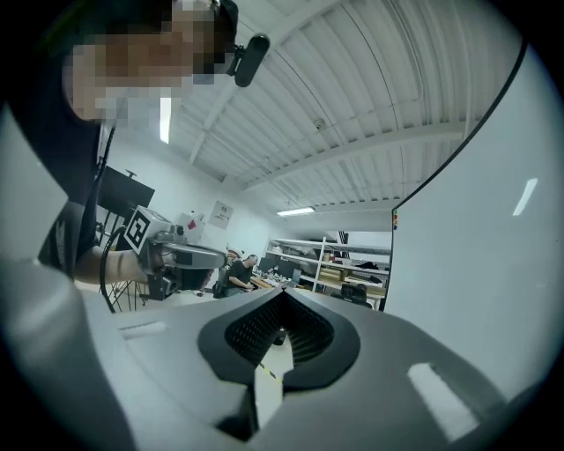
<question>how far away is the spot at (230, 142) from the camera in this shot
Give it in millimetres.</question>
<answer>About 2013 mm.</answer>
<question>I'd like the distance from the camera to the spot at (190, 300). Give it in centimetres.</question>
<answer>Maybe 195 cm.</answer>
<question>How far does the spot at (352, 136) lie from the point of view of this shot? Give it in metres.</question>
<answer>The spot at (352, 136) sits about 1.38 m away.</answer>
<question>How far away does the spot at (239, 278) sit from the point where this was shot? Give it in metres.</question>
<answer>Maybe 1.97 m.</answer>
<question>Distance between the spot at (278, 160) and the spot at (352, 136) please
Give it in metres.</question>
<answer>Roughly 1.28 m in a straight line.</answer>
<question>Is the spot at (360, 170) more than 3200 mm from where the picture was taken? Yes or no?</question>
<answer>No</answer>
